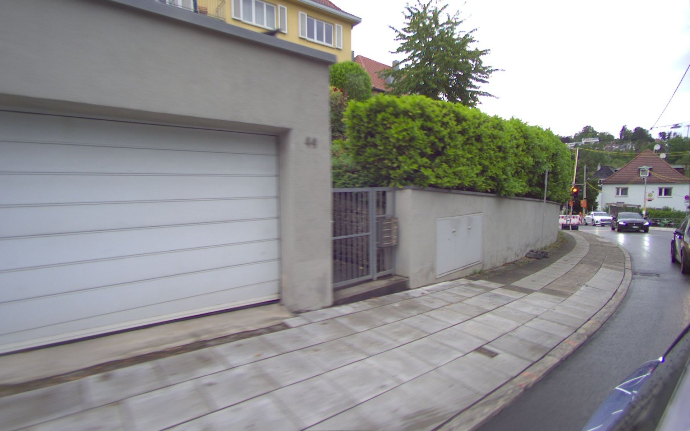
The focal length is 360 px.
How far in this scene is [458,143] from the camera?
6607 mm

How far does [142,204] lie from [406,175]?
152 inches

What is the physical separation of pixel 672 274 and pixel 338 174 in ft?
27.9

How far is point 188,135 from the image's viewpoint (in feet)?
12.9

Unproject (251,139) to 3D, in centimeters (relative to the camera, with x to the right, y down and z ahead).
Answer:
(-111, -86, 443)

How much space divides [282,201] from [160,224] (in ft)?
4.78

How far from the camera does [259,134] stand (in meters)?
4.48

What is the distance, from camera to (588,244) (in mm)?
15072

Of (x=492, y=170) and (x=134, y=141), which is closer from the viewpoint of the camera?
(x=134, y=141)

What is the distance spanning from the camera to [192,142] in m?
3.97

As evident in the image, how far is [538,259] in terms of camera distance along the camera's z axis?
392 inches

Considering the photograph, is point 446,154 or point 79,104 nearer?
point 79,104

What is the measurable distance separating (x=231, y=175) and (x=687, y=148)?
104ft

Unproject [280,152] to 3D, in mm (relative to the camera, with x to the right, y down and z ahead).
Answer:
(-771, -732, 4631)

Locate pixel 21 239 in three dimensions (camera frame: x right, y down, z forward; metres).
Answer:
(-2.76, 0.23, 3.08)

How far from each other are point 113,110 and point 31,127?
25.8 inches

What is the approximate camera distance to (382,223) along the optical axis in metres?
5.88

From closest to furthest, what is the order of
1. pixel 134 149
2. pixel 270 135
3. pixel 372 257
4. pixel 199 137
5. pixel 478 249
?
pixel 134 149 → pixel 199 137 → pixel 270 135 → pixel 372 257 → pixel 478 249

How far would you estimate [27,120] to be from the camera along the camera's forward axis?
308 centimetres

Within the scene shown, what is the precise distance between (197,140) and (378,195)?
3.75 metres

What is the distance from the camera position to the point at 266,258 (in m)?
4.62

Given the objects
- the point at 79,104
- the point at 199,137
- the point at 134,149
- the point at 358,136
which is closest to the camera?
the point at 79,104

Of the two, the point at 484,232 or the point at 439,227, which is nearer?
the point at 439,227
